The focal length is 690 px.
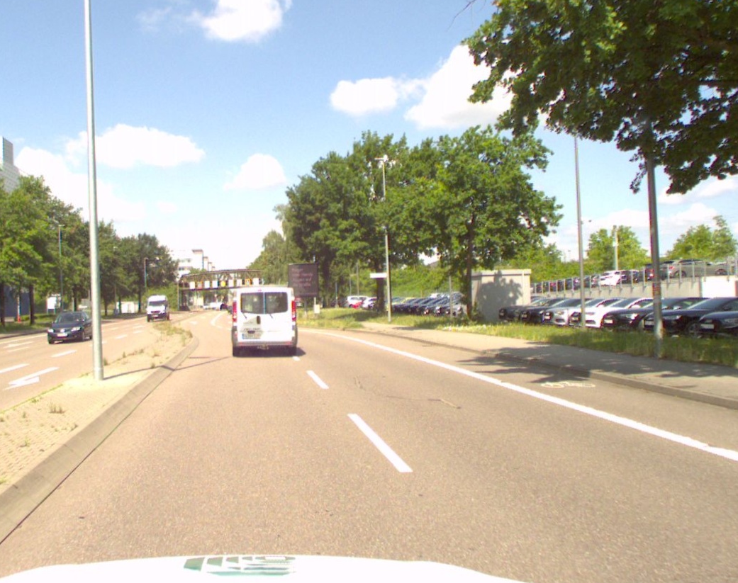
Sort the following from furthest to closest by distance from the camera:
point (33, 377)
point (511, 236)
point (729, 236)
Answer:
point (729, 236), point (511, 236), point (33, 377)

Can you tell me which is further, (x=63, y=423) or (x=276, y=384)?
(x=276, y=384)

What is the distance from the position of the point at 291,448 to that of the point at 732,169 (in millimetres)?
14411

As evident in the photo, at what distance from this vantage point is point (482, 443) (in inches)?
305

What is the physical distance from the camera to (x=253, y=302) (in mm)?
18461

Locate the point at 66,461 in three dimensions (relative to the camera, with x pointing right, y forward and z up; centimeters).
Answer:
(-282, 595, -157)

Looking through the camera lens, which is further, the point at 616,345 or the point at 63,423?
the point at 616,345

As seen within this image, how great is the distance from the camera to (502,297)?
123ft

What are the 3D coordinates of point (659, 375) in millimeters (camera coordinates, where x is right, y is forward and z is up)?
(4895, 13416, -1476)

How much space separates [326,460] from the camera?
22.1 feet

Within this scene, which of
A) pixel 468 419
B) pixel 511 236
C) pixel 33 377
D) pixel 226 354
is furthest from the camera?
pixel 511 236

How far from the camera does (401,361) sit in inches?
710

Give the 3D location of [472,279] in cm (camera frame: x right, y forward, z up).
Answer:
(519, 3954, 64)

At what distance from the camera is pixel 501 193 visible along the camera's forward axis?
29526mm

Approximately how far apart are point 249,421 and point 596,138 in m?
10.7

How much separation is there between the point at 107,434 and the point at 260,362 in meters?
9.99

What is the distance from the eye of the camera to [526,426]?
29.2 feet

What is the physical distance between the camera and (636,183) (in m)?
18.3

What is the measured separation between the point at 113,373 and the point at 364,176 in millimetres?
42757

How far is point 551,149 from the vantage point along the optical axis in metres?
30.5

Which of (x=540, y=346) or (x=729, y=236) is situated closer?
(x=540, y=346)

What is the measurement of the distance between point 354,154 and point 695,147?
35997 mm

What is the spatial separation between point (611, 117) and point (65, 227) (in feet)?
224
